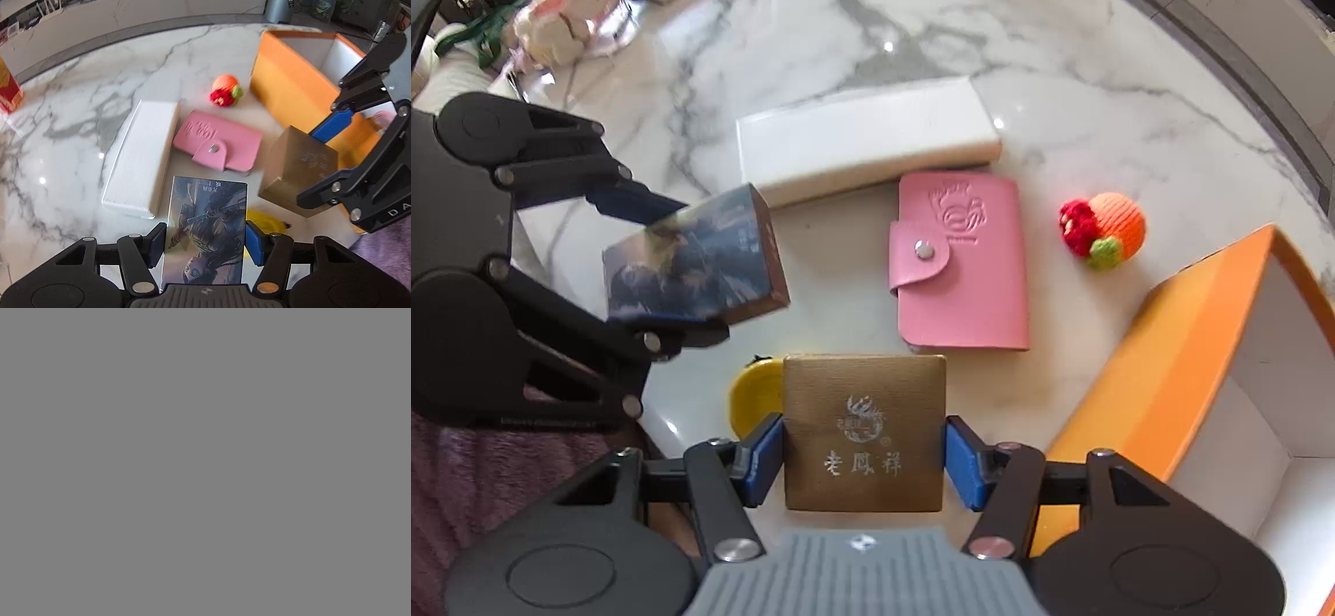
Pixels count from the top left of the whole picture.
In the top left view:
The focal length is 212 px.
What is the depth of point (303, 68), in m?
0.208
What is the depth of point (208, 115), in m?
0.271
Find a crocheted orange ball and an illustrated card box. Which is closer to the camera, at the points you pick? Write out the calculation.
Crocheted orange ball: at (227, 91), depth ~ 28.1 cm
Illustrated card box: at (206, 232), depth ~ 12.4 cm
Compare the depths: 12.4 < 28.1
Closer to the camera: illustrated card box
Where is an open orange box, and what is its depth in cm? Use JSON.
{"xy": [288, 91], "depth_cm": 24.8}
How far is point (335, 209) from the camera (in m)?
0.240
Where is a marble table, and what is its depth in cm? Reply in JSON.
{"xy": [72, 122], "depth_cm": 27.9}
